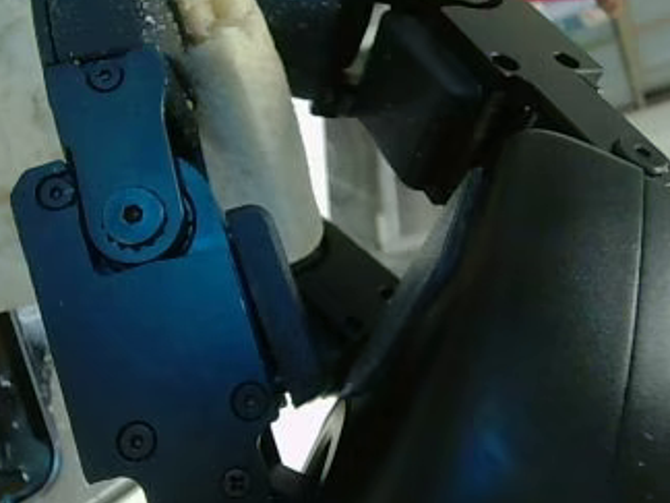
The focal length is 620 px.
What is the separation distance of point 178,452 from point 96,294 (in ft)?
0.068

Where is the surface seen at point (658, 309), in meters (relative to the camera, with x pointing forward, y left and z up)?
(0.065, -0.033, -0.006)

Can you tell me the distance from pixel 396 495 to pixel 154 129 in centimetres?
4.9

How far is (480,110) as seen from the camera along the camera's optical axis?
9.6 cm

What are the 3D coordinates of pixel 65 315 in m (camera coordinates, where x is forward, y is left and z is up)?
(0.071, 0.031, -0.007)

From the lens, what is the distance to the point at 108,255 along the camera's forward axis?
7.2cm

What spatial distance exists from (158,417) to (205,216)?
0.024 m

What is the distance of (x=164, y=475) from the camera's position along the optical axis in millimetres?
70

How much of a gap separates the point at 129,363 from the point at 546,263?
0.156 ft

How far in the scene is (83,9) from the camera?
0.076 metres

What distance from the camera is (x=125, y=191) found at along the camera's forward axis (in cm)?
7.3

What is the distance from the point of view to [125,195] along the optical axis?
0.238ft

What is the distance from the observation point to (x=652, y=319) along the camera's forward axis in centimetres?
6.4

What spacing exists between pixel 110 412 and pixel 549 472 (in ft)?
0.155

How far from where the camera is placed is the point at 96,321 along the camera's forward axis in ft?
0.234

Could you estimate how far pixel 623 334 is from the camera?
0.062 m

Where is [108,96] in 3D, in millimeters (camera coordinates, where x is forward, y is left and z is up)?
(74, 27, 19)
